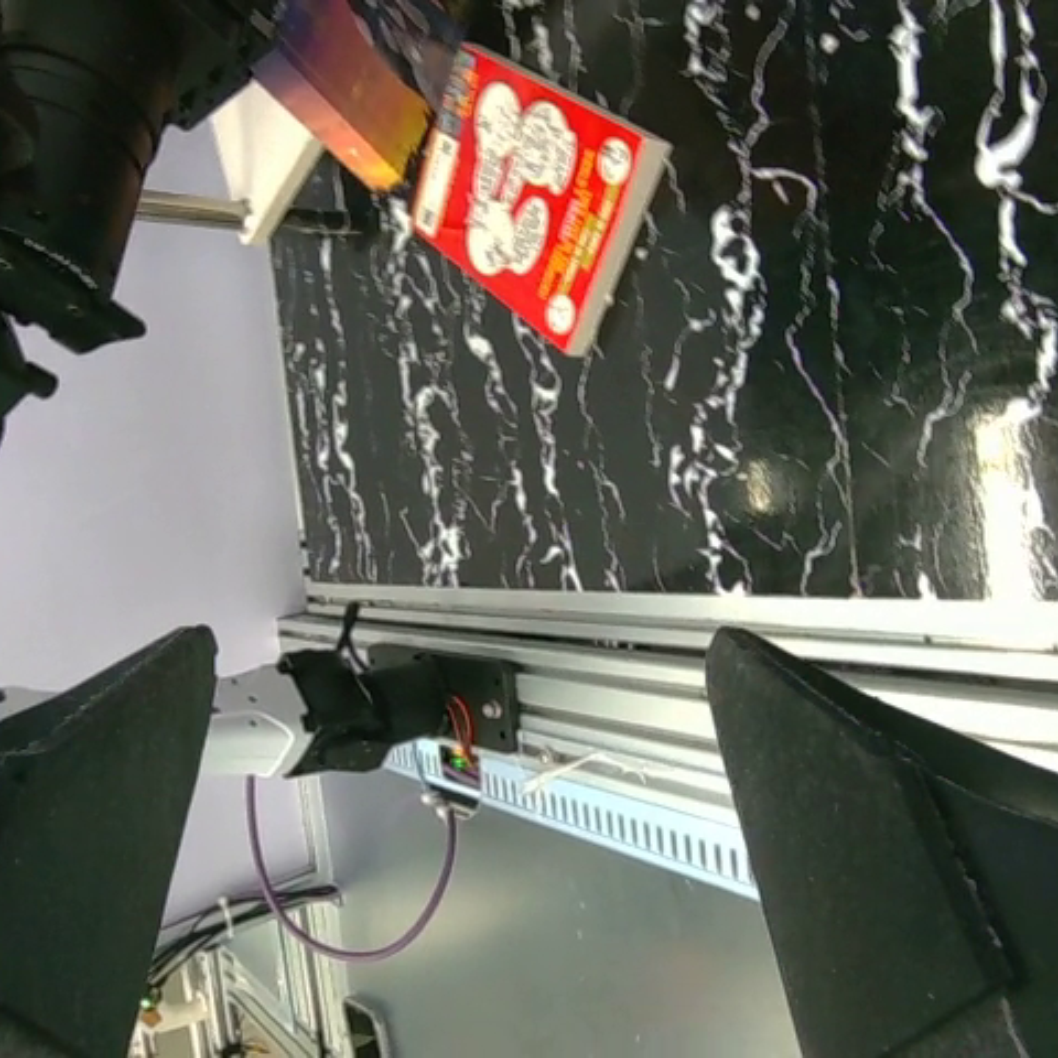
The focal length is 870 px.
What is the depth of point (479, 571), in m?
0.654
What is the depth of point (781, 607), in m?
0.447
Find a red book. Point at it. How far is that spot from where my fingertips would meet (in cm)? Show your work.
Where the fingertips would meet: pixel (459, 651), depth ≈ 14.9 cm
Red book: pixel (536, 186), depth ≈ 52.7 cm
Ahead = object depth - fingertip depth = 52.7 - 14.9 = 37.8 cm
Right of the fingertips ≈ 4.3 cm
Down from the fingertips ≈ -23.5 cm
Straight-line distance = √(ahead² + right² + down²) = √(37.8² + 4.3² + (-23.5)²) = 44.7 cm
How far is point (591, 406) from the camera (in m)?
0.538
